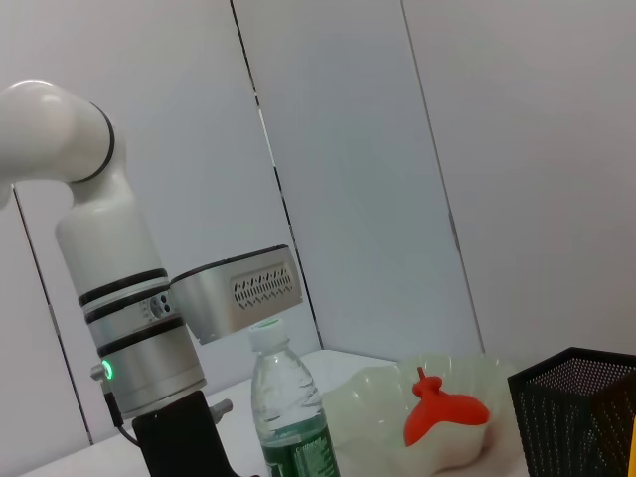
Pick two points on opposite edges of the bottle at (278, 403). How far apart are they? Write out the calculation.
Actual size ≈ 5.9 cm
Edge pixels: (252, 410), (319, 394)
Size in the image = sqrt((319 - 252)^2 + (410 - 394)^2) = 69 px
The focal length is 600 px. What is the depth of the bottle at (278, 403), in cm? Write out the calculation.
Depth = focal length * actual size / size in the image = 600 * 5.9 / 69 = 51.3 cm
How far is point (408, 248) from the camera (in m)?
0.81
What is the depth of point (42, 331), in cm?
86.9
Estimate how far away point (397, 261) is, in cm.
83.7
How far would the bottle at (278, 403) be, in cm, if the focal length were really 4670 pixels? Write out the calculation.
Depth = focal length * actual size / size in the image = 4670 * 5.9 / 69 = 399.3 cm
